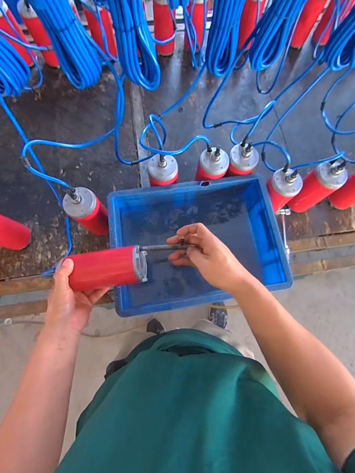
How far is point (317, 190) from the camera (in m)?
0.593
